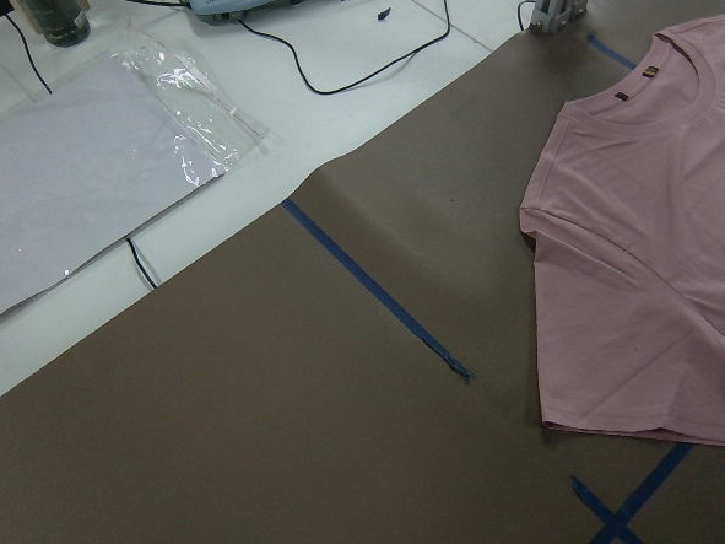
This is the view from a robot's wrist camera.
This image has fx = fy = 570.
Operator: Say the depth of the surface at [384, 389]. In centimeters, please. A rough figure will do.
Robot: The surface at [384, 389] sits about 47 centimeters away.
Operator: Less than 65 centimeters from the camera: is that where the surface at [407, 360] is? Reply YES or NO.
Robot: YES
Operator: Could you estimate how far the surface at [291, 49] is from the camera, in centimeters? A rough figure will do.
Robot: I'd estimate 85 centimeters.
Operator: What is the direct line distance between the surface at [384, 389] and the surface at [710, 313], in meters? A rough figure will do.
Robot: Straight line: 0.28 meters.
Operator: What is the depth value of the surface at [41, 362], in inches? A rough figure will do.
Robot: Close to 24 inches.
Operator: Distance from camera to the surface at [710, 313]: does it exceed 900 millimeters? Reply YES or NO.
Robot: NO
